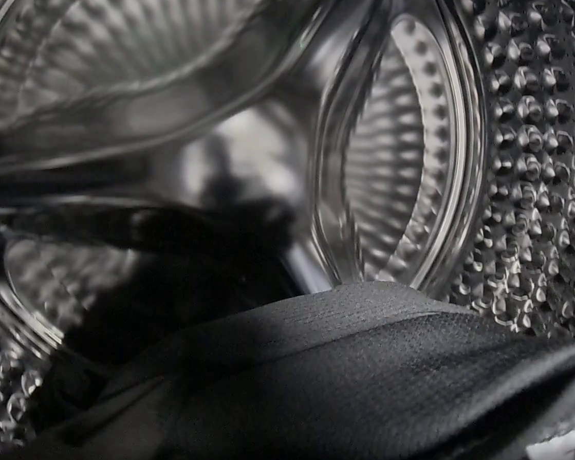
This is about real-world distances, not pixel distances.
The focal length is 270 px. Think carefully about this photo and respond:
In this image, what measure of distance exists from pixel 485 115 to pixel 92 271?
1.331ft

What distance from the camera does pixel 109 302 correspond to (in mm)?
222

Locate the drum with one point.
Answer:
(556, 104)

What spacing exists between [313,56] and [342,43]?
0.029 meters

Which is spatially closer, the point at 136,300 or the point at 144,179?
the point at 144,179

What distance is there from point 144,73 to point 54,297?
204 millimetres

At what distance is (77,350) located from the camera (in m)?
0.190

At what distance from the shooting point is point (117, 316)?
226 millimetres

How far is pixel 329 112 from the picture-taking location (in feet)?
0.559

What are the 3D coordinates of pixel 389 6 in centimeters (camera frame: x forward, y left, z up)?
(17.7, -8.6, 18.9)

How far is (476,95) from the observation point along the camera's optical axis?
0.728 feet

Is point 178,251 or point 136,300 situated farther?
point 136,300

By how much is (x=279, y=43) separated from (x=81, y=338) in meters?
0.293

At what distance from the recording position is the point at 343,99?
0.568ft

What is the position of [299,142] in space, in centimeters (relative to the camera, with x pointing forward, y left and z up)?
(16.5, -0.8, 5.6)

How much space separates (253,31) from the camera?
14.7 cm

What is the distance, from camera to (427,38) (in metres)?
0.206
